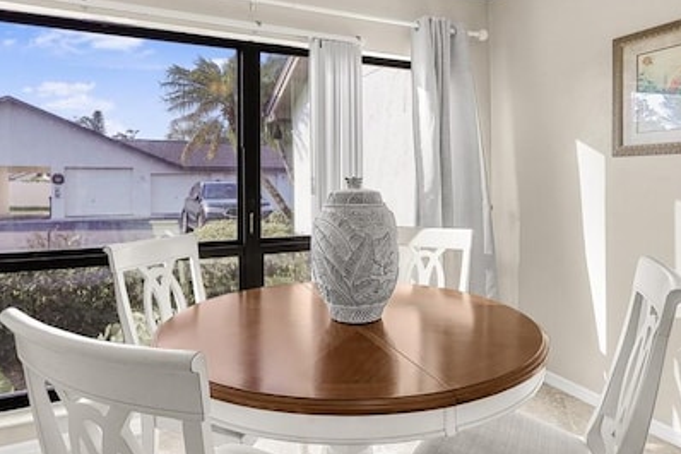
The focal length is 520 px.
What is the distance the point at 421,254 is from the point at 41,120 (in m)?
1.88

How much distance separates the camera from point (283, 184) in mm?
2945

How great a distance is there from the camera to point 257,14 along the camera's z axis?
8.80ft

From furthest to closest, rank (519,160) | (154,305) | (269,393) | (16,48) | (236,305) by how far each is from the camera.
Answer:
(519,160) → (154,305) → (16,48) → (236,305) → (269,393)

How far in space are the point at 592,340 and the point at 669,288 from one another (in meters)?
1.95

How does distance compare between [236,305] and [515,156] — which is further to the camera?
[515,156]

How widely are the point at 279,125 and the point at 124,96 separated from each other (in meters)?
0.82

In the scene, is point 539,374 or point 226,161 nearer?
point 539,374

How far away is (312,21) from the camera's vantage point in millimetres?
2837

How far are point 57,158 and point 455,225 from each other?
7.06 feet

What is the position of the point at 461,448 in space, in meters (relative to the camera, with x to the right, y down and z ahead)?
(0.31, 0.57, 1.38)

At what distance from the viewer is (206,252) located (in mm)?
2717

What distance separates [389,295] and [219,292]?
5.16 feet

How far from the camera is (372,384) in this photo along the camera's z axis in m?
1.07

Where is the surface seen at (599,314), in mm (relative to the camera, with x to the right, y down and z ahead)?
(1387, 461, 2814)

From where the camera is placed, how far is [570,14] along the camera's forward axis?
281 cm

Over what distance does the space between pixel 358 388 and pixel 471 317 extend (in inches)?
24.5

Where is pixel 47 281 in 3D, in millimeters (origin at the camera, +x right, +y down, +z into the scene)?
(-1369, 251, 2456)

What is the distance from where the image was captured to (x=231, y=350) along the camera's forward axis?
128 cm

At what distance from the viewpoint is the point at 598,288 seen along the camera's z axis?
2807mm

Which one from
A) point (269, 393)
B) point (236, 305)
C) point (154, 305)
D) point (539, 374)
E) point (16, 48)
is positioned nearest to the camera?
point (269, 393)

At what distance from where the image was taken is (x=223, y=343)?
52.4 inches
